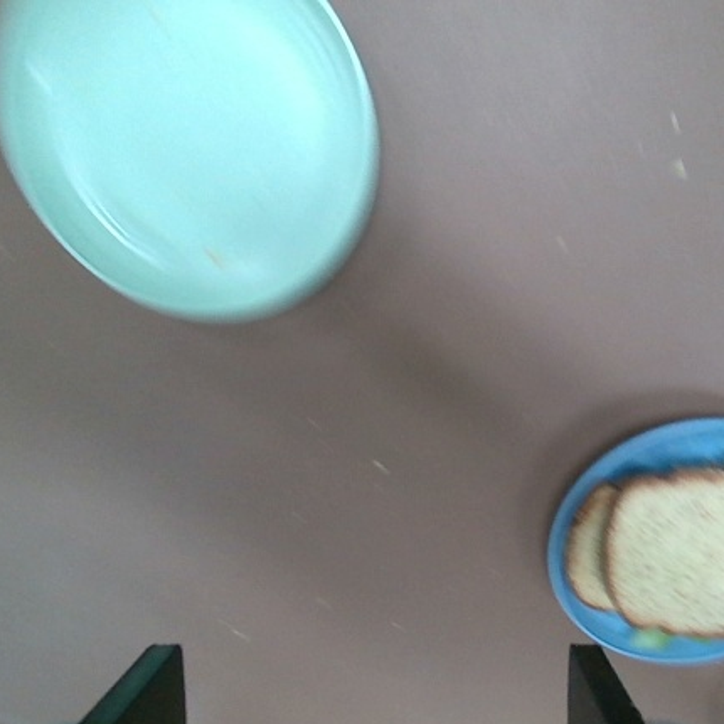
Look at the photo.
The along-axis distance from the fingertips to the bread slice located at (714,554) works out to 0.245 m.
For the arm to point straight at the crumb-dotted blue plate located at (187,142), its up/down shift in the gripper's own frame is 0.194 m up.
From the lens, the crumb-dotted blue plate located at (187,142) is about 0.361 m away.
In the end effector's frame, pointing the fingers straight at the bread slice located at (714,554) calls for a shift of 0.197 m right and 0.051 m down.
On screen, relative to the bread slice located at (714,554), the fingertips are lower.
